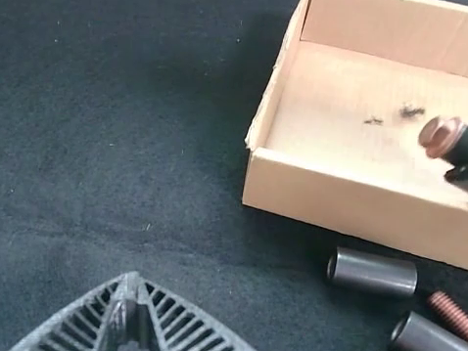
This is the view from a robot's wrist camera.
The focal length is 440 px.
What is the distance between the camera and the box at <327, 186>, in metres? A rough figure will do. I'd say 0.19 metres.
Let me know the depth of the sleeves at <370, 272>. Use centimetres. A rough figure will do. Approximately 19 centimetres.
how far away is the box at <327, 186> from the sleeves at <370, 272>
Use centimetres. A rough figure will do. 4 centimetres or so.
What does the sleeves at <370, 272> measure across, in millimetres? Looks like 16 millimetres.
